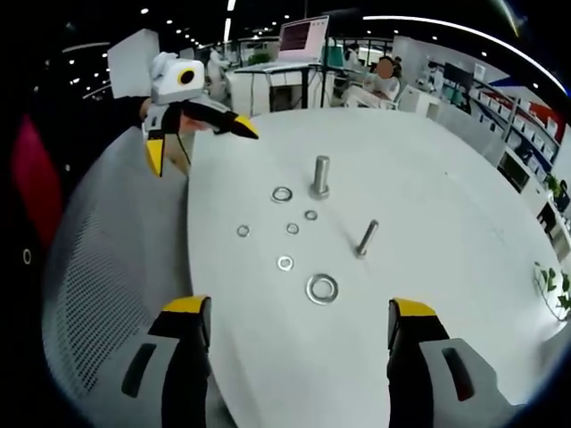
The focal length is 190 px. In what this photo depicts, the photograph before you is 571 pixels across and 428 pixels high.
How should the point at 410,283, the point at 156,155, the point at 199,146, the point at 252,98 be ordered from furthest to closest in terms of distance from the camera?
1. the point at 252,98
2. the point at 199,146
3. the point at 410,283
4. the point at 156,155

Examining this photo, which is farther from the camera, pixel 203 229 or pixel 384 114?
pixel 384 114

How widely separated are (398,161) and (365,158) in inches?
3.48

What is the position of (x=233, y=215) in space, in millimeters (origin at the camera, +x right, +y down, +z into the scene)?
(-88, -4, 274)

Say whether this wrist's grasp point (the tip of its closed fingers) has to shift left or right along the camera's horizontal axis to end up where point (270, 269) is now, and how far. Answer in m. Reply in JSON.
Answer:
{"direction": "left", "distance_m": 0.029}

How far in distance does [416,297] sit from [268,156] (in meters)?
0.366

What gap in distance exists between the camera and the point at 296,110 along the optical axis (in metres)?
0.609

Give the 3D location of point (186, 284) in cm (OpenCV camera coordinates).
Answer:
(-13.8, 8.8, 21.0)

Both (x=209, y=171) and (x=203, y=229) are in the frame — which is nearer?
(x=203, y=229)

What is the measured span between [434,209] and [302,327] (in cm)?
31.0

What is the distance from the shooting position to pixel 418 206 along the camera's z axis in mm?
287

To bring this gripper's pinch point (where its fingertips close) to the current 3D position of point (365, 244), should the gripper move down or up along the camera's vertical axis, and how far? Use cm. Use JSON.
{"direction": "up", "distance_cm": 3.1}

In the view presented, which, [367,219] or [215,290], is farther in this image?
[367,219]

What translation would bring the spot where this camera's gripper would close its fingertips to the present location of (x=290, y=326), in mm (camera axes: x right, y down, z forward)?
(-6, 51, 48)

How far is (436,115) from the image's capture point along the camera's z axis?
207.9 centimetres

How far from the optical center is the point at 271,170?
0.348 metres

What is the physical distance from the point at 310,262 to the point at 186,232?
20.2 cm

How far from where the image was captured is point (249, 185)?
319 mm

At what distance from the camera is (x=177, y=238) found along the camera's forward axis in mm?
246

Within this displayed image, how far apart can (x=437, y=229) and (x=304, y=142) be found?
1.131 ft

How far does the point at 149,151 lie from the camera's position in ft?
0.529

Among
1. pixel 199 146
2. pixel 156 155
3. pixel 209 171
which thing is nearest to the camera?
pixel 156 155

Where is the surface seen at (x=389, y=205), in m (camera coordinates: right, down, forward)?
(0.162, -0.021, 0.287)

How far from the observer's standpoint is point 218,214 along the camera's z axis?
0.276 metres

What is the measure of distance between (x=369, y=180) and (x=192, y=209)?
320 millimetres

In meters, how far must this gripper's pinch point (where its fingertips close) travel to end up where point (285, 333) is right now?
0.072

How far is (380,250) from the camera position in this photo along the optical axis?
0.232 m
